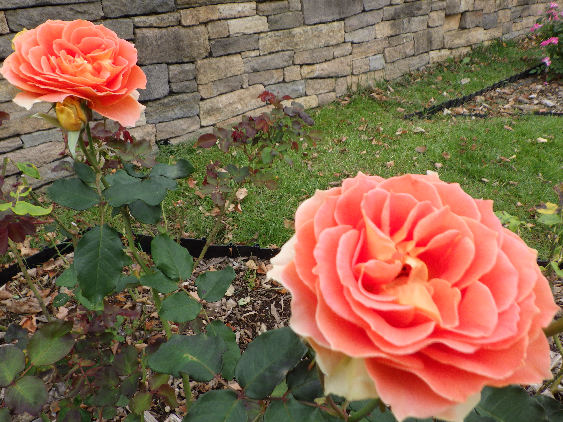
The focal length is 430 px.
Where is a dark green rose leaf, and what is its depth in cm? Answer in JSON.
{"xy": [98, 262], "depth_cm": 35.0}
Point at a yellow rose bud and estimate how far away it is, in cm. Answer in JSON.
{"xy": [71, 114], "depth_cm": 33.9}
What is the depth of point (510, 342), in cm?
21.3
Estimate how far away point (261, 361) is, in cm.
30.8
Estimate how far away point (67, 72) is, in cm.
33.2
